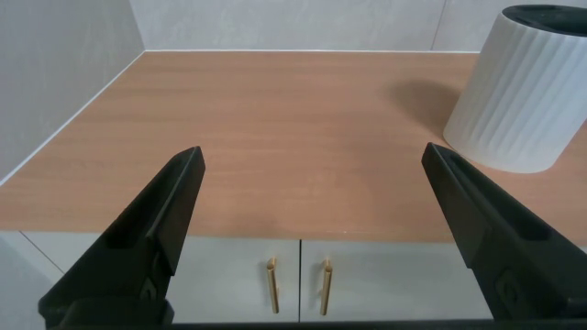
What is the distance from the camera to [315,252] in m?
0.391

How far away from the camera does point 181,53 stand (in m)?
0.819

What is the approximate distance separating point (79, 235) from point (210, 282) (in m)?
0.186

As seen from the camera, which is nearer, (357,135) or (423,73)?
(357,135)

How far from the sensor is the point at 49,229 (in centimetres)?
36.6

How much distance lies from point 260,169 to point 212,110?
202 millimetres

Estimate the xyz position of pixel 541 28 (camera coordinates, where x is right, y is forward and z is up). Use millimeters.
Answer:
(289, 346, 163)

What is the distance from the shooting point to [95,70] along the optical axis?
0.623m

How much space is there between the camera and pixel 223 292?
477 millimetres

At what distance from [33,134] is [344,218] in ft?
1.649

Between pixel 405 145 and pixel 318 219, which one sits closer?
pixel 318 219

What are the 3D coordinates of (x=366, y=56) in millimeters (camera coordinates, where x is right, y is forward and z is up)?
(194, 789, 297)

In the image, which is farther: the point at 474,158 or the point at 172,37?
the point at 172,37

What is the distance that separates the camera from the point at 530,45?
0.356 metres

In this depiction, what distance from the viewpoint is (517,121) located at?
1.326 feet

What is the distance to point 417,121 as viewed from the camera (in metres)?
0.556

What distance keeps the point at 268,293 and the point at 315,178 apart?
0.201m

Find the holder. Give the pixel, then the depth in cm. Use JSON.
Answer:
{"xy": [522, 87], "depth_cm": 38.0}
